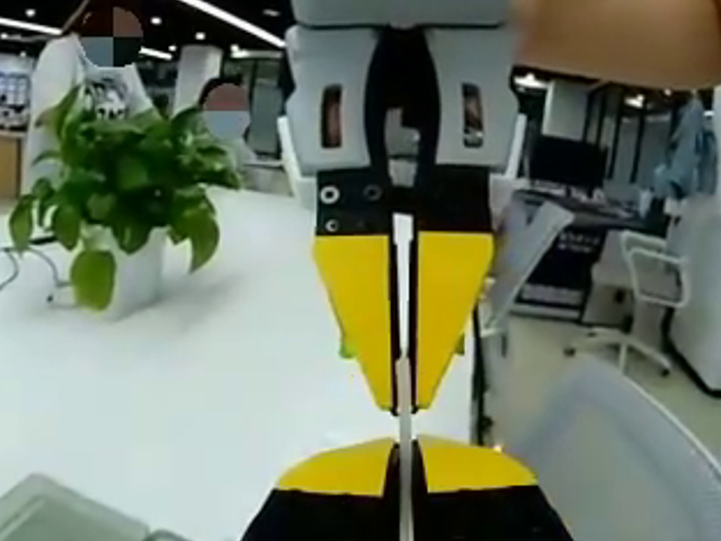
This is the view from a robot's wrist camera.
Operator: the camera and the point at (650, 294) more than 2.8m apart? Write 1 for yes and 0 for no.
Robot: 0
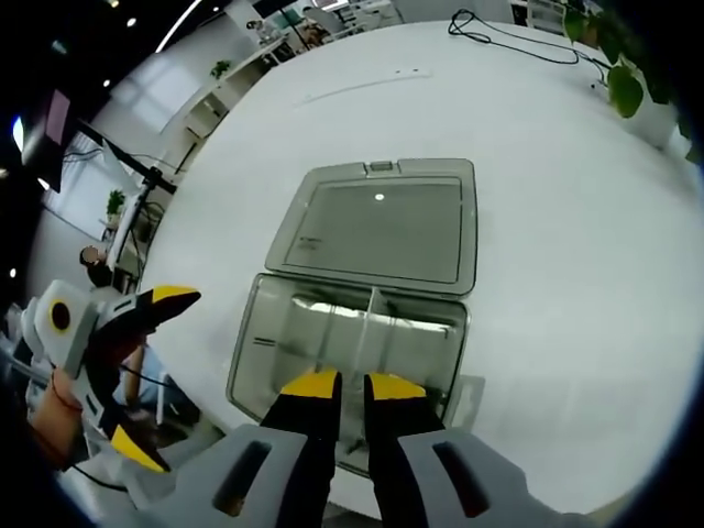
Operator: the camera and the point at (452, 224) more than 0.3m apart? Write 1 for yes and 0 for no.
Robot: 0
